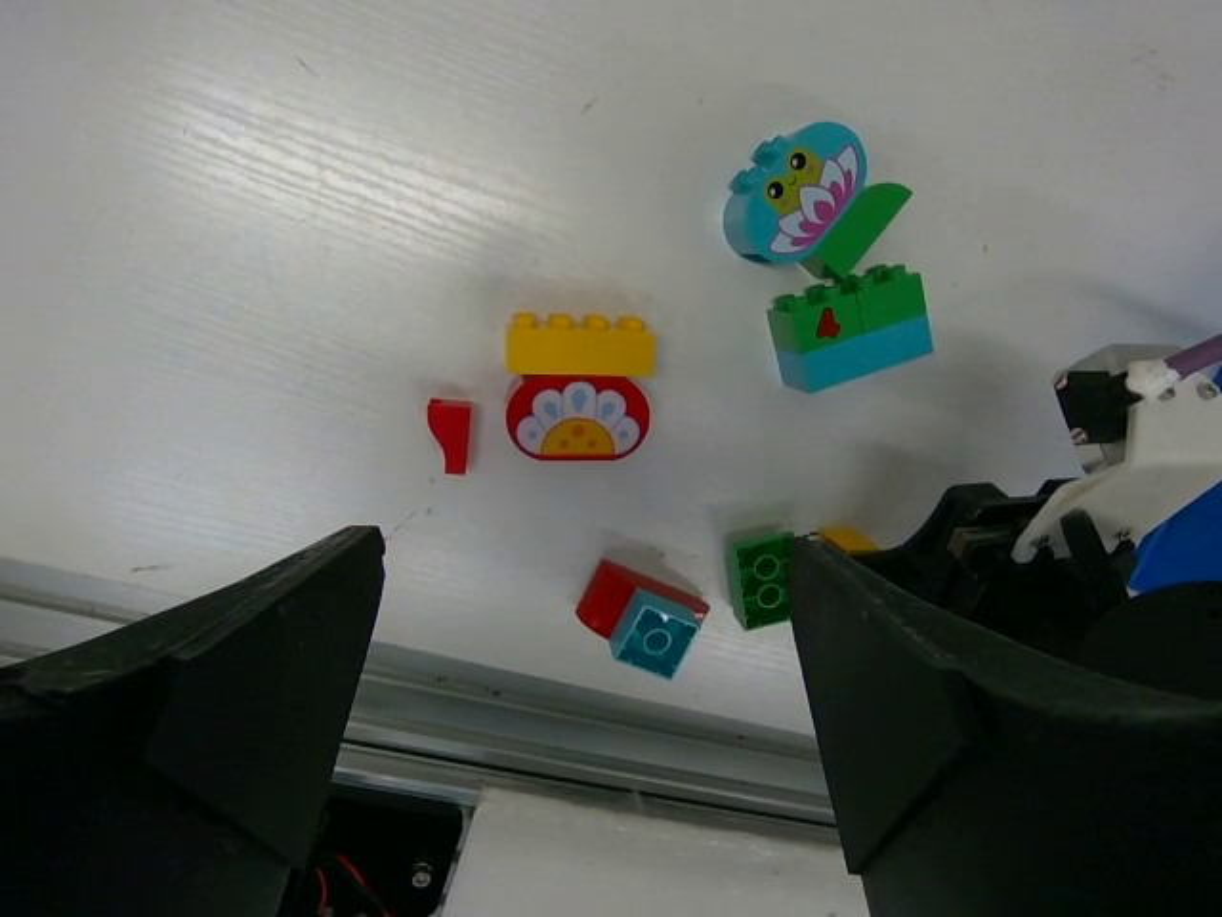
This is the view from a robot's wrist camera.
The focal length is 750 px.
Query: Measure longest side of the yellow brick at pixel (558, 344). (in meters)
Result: Approx. 0.063 m.
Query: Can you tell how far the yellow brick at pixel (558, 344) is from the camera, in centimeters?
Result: Approx. 32.0 cm.
